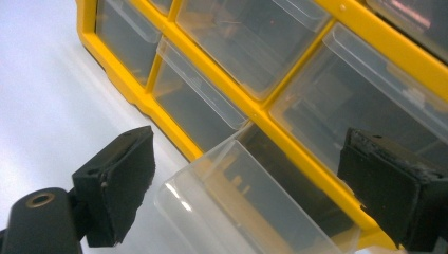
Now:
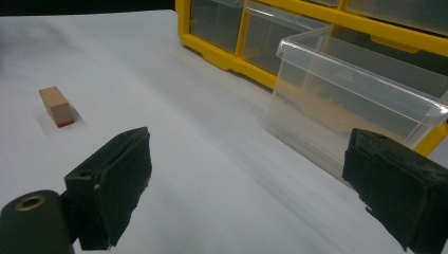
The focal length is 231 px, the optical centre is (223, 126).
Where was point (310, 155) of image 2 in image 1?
out of view
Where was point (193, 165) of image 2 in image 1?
out of view
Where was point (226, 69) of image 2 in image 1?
[131, 102]
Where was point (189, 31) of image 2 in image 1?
[94, 28]
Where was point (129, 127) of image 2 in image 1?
out of view
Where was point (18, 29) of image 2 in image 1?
out of view
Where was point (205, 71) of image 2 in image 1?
[101, 101]
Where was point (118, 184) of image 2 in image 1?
on the gripper
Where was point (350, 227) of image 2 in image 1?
out of view
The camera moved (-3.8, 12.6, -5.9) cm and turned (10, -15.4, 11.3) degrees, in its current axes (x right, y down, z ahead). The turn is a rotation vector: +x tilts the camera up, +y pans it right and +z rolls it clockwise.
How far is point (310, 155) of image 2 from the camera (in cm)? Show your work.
In image 1: out of view, so can't triangulate
Estimated depth ≈ 22.3 cm
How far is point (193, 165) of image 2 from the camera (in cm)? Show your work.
In image 1: out of view, so can't triangulate
Estimated depth ≈ 20.3 cm
